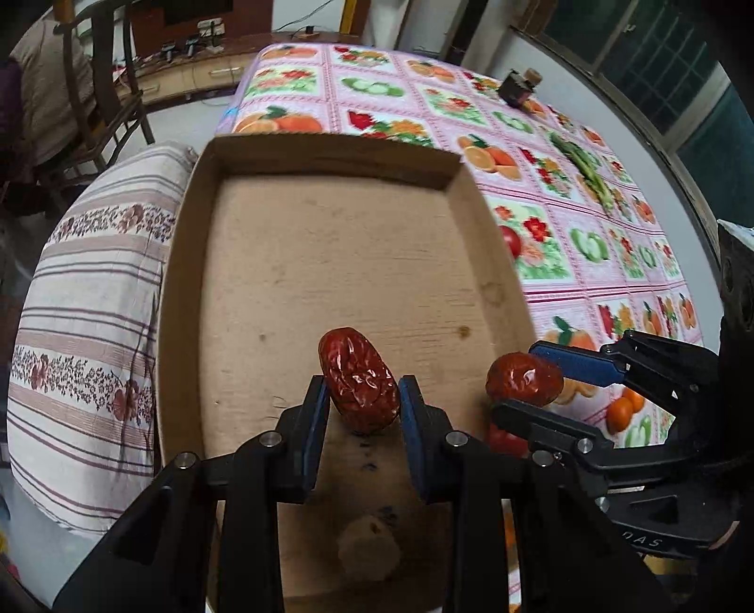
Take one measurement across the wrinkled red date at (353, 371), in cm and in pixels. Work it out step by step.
Physical size ≈ 4.6 cm
Edges: (332, 329), (383, 429)
Size in pixels = √((383 − 332)² + (429 − 329)²) = 112 px
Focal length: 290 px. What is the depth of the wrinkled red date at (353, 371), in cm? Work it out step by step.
Depth = focal length × physical size ÷ size in pixels = 290 × 4.6 ÷ 112 = 11.9 cm
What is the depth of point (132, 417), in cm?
29.2
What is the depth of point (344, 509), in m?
0.13
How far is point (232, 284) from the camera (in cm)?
16.3
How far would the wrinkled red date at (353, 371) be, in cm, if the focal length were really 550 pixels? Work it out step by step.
Depth = focal length × physical size ÷ size in pixels = 550 × 4.6 ÷ 112 = 22.6 cm
